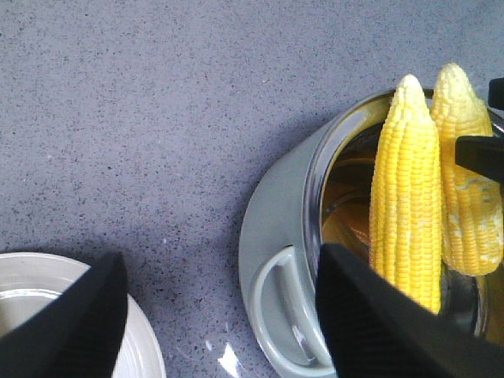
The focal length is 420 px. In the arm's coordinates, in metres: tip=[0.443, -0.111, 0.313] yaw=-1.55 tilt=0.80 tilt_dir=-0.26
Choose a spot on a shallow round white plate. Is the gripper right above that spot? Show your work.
Shallow round white plate: at (15, 284)
Spot straight below the gripper: (126, 317)
Offset right in the picture: about -0.080 m
Offset up in the picture: about 0.021 m
Picture right, in the arm's axes = (cos(yaw), sin(yaw)) = (cos(-1.55), sin(-1.55)) = (0.021, -1.000)
Picture up, in the arm's axes = (-sin(yaw), cos(yaw)) = (1.000, 0.021)
Move = offset right * picture right + offset up * picture up = -0.080 * (0.021, -1.000) + 0.021 * (1.000, 0.021) = (0.019, 0.080) m
Goal = tip + move = (0.443, -0.111) + (0.019, 0.080) = (0.462, -0.031) m
Distance to move = sqrt(0.019^2 + 0.080^2) = 0.082 m
Lined up (within 0.02 m)? 0.082 >= 0.02, so no
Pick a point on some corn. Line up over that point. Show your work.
Corn: at (472, 221)
Spot straight below the gripper: (126, 317)
Offset right in the picture: about 0.238 m
Offset up in the picture: about 0.069 m
Picture right, in the arm's axes = (cos(yaw), sin(yaw)) = (cos(-1.55), sin(-1.55)) = (0.021, -1.000)
Picture up, in the arm's axes = (-sin(yaw), cos(yaw)) = (1.000, 0.021)
Move = offset right * picture right + offset up * picture up = 0.238 * (0.021, -1.000) + 0.069 * (1.000, 0.021) = (0.074, -0.237) m
Goal = tip + move = (0.443, -0.111) + (0.074, -0.237) = (0.517, -0.348) m
Distance to move = sqrt(0.074^2 + (-0.237)^2) = 0.248 m
Lined up before the move (within 0.02 m)? 0.248 >= 0.02, so no
